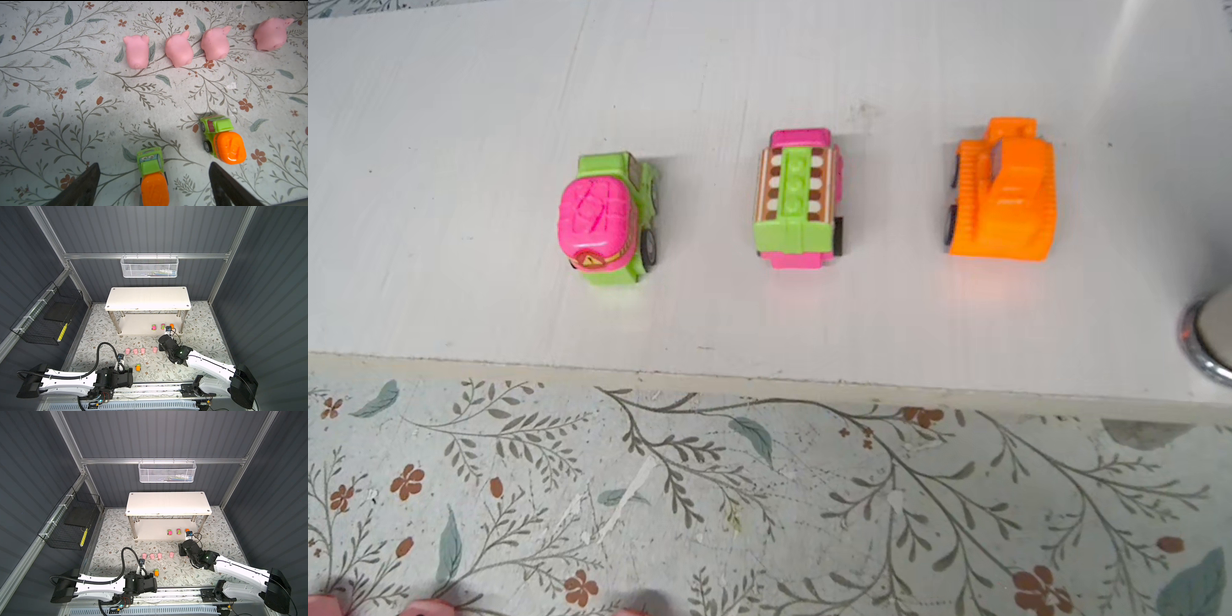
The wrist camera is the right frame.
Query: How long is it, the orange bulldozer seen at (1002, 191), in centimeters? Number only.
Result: 4.3
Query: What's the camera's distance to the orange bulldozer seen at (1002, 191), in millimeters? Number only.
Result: 171
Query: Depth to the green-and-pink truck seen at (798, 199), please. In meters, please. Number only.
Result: 0.177
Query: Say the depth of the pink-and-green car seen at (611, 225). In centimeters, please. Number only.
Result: 19.0
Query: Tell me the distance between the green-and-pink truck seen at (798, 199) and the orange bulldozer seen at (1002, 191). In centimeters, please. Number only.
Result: 6.1
